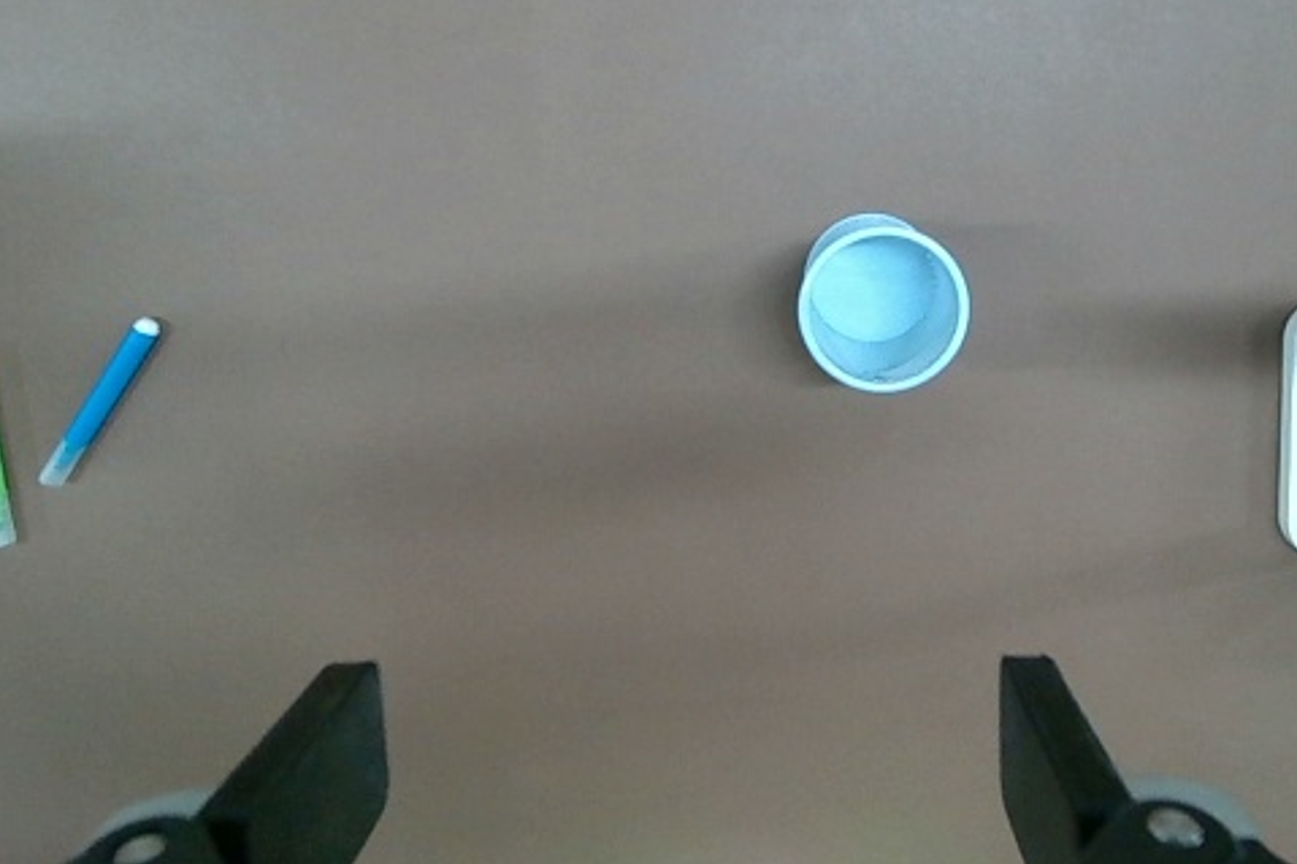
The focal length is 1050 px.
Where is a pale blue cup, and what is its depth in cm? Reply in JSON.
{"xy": [884, 304], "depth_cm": 64.1}
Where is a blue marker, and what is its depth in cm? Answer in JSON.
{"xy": [120, 372], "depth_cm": 67.3}
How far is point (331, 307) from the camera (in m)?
0.668
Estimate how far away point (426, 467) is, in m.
0.681
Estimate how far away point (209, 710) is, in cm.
71.5
